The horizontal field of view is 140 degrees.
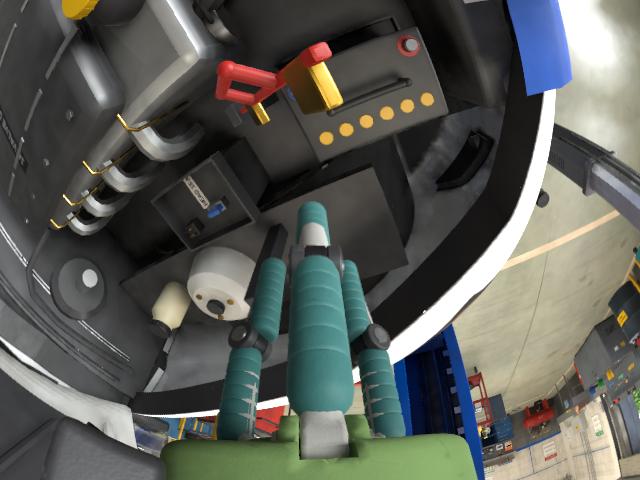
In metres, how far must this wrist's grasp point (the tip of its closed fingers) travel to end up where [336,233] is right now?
0.399

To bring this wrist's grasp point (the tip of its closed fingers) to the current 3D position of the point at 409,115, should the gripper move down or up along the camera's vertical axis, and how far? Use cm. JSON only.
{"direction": "up", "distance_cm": 18.1}

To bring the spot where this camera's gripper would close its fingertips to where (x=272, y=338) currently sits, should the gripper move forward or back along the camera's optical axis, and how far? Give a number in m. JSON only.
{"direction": "back", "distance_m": 0.024}

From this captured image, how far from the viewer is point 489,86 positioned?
26.9 centimetres

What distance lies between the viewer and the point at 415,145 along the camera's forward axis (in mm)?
940

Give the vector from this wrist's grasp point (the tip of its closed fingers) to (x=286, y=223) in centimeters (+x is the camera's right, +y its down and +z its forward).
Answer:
(-6.2, -4.6, 38.9)

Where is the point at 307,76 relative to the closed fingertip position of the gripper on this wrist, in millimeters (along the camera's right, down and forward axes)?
(-1, -85, -30)

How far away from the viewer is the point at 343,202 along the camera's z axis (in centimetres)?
48.3

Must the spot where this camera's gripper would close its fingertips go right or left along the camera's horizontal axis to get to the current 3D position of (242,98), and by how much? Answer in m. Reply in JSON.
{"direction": "left", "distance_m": 0.061}

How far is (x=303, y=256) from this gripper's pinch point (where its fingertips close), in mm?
54

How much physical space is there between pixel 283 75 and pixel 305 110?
2.3 centimetres

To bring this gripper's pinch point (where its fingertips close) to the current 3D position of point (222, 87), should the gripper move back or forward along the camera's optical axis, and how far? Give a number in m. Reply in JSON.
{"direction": "forward", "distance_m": 0.018}

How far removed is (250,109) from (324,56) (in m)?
0.178

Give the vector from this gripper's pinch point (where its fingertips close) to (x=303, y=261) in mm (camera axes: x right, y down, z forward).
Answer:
(0, -7, -57)

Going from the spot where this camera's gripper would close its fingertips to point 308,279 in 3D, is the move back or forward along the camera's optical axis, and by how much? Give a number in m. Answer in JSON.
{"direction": "back", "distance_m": 0.064}

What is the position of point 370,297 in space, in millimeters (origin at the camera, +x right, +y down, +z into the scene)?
(149, 170, 753)

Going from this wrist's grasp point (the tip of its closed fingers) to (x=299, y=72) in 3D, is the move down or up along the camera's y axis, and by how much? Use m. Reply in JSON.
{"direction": "up", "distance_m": 0.089}

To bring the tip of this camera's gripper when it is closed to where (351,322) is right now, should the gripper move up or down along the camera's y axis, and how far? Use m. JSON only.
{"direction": "down", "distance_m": 0.023}

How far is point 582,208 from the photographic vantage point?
4.413ft
